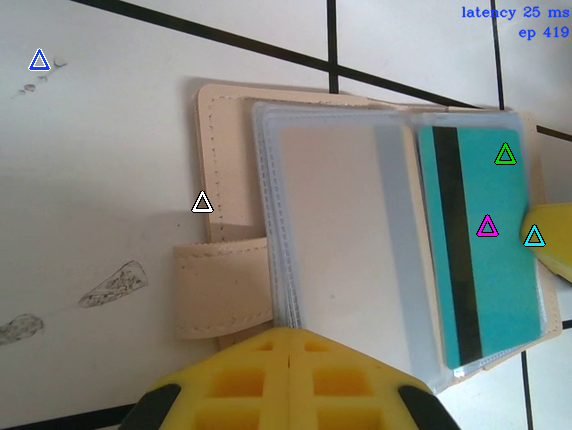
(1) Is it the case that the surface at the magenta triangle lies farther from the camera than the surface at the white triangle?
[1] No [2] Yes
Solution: [2]
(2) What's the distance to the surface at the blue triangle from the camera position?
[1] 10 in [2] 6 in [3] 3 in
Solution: [3]
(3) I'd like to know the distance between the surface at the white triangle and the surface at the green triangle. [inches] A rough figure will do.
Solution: 5 in
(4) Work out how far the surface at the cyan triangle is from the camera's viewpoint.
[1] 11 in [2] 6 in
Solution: [2]
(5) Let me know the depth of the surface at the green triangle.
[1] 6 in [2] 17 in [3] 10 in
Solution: [1]
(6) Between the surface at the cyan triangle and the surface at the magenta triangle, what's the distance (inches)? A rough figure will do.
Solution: 1 in
